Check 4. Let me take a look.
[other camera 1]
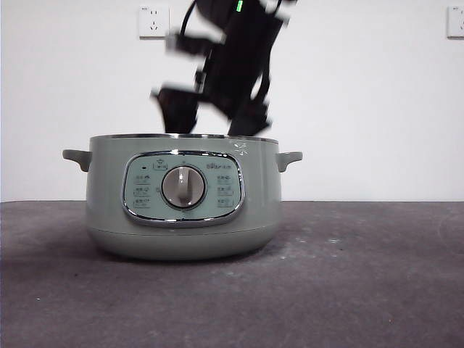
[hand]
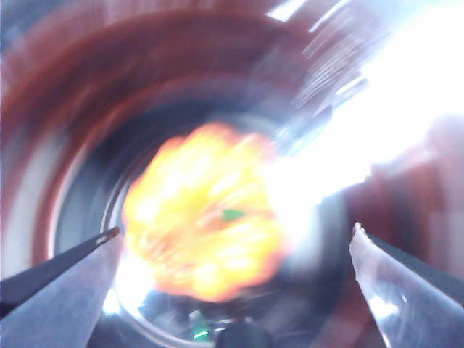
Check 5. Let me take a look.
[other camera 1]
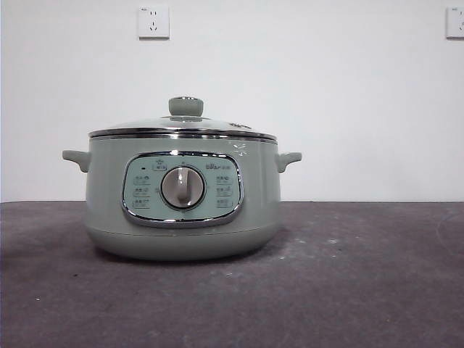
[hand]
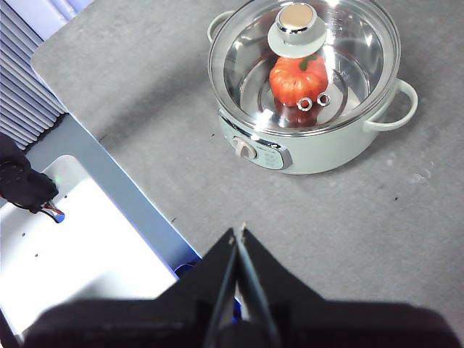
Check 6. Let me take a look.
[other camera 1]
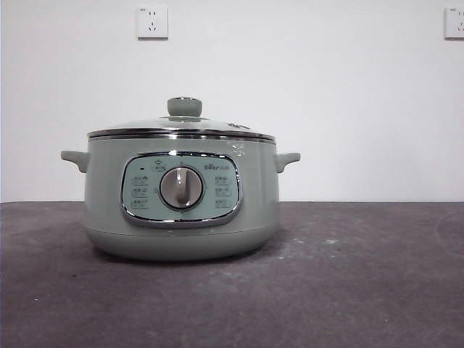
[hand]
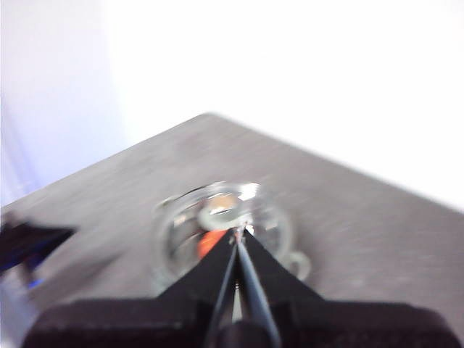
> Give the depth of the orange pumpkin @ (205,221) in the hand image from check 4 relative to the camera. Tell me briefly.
13.7 cm from the camera.
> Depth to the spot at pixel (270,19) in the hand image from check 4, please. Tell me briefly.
Roughly 16.6 cm.
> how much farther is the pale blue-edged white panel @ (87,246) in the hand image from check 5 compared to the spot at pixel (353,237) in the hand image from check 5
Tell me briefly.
Around 7.4 cm, I think.
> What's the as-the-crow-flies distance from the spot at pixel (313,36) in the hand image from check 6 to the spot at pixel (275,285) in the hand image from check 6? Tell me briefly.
It's about 83.3 cm.
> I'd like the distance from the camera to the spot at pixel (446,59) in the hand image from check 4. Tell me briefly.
Its depth is about 14.2 cm.
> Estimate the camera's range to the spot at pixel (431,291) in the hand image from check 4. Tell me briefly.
It's roughly 8.6 cm from the lens.
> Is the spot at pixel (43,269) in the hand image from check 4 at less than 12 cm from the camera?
Yep.
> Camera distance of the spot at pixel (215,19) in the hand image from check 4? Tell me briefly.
I'd estimate 17.1 cm.
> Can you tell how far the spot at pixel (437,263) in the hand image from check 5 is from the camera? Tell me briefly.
Somewhere near 41.6 cm.
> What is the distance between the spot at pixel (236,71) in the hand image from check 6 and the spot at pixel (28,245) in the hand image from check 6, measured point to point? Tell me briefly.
My estimate is 77.0 cm.
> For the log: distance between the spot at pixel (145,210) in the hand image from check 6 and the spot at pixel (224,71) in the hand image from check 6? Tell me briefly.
Close to 55.2 cm.
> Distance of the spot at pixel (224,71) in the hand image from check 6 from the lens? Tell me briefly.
108.7 cm or so.
